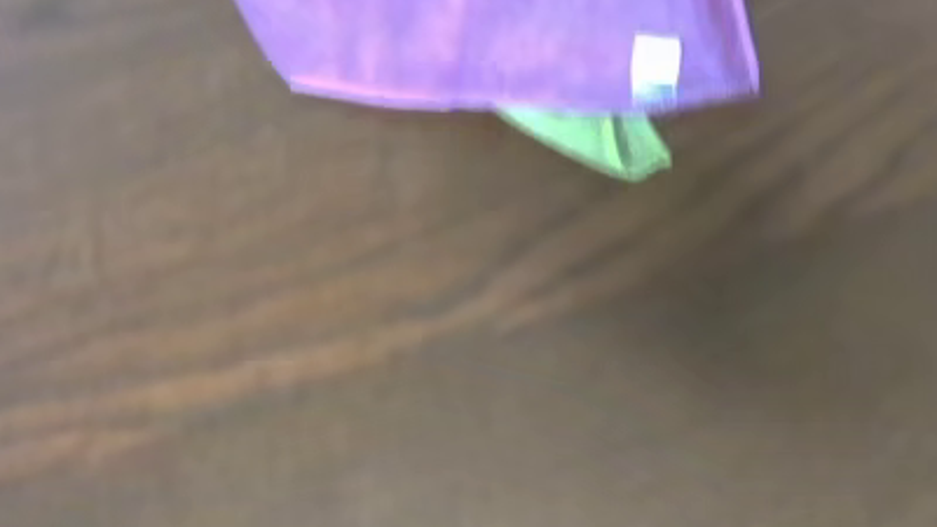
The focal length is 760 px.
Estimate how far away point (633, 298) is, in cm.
31.6
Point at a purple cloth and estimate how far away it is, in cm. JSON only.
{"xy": [418, 8], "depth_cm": 36.2}
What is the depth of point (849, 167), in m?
0.325
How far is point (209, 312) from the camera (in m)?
0.333
